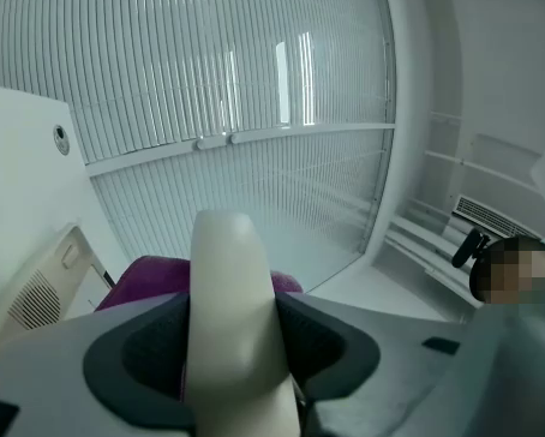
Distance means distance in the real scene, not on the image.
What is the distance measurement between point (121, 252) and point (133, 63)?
56.9cm

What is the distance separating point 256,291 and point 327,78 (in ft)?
2.818

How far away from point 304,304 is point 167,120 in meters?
0.522

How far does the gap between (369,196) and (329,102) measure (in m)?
0.789

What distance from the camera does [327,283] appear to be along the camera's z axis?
4.587 ft

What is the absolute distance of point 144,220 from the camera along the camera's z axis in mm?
475

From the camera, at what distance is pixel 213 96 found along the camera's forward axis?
43.4cm

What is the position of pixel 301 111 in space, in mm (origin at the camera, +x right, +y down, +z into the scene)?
(124, -404, 632)

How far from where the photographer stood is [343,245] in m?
1.325

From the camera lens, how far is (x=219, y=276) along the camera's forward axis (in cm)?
9.3

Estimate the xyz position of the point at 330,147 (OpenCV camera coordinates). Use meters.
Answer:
(0.280, -0.328, 0.815)

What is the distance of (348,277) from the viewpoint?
1.629 meters

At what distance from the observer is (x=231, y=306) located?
84 mm

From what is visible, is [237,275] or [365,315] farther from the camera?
[237,275]

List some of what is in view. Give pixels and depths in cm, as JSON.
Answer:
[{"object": "cream handset", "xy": [228, 258], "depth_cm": 9.8}]

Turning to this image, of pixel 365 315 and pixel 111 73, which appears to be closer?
pixel 365 315

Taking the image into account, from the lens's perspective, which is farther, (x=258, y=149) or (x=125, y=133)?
(x=258, y=149)

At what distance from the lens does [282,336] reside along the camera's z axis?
87 millimetres
